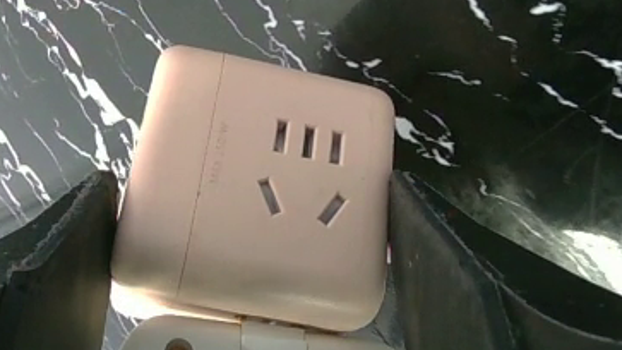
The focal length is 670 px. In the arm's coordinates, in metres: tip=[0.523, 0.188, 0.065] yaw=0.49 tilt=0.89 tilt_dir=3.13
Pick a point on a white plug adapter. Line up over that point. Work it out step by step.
White plug adapter: pixel (257, 199)
Spot straight below the gripper: (254, 190)
Error right in the image ≈ 0.011 m
Error up in the image ≈ 0.008 m
Image right, in the arm's axes = (cos(yaw), sin(yaw)) = (cos(0.49), sin(0.49)) = (0.882, 0.471)
Image up, in the arm's axes = (-sin(yaw), cos(yaw)) = (-0.471, 0.882)
Move = error right × image right + error up × image up = 0.011 × (0.882, 0.471) + 0.008 × (-0.471, 0.882) = (0.006, 0.012) m
New position = tip + move = (0.523, 0.188) + (0.006, 0.012) = (0.529, 0.200) m
Distance to move = √(0.006² + 0.012²) = 0.013 m
Already lined up (within 0.02 m)? 0.013 < 0.02, so yes
